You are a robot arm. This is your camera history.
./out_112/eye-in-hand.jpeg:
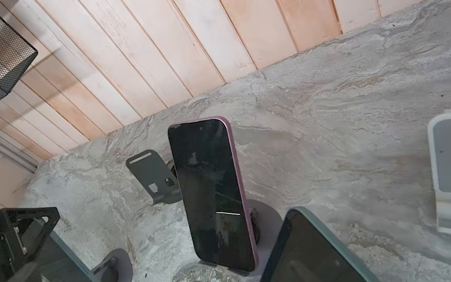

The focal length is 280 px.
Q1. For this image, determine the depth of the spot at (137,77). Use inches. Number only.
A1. 21.7

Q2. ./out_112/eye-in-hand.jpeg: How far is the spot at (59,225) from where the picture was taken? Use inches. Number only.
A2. 21.9

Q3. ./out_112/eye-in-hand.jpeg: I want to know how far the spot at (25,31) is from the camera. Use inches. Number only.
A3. 18.5

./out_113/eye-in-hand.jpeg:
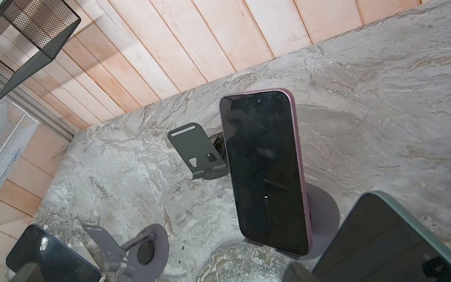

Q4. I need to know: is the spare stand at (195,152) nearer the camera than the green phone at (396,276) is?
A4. no

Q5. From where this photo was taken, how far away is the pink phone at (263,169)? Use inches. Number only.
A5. 10.8

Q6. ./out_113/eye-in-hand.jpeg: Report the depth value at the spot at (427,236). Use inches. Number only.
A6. 7.1

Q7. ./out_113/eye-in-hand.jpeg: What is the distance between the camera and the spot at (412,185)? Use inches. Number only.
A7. 12.5

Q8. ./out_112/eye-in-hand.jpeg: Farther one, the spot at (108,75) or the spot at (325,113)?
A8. spot at (108,75)

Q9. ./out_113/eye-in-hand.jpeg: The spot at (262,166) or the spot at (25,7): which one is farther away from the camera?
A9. spot at (25,7)

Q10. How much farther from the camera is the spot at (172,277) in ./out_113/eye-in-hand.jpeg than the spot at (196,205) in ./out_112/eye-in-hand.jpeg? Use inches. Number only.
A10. 3.6

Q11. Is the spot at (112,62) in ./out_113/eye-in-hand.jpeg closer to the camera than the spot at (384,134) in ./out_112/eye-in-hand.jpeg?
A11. no

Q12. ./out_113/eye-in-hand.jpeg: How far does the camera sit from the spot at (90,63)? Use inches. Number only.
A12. 24.2

